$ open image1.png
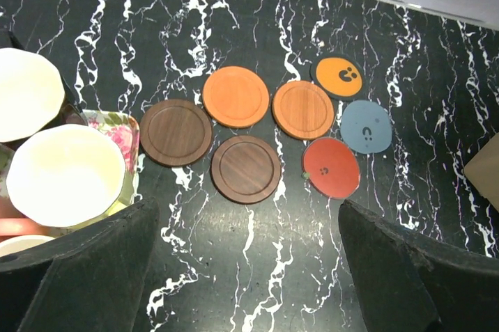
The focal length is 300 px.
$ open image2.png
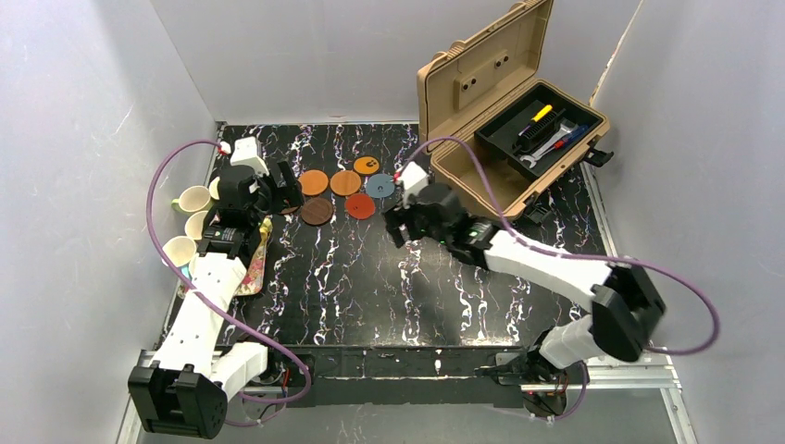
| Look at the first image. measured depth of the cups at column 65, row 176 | 0.234m |
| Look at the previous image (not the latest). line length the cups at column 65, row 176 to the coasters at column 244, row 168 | 0.203m |
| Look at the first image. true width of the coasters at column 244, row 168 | 0.089m |
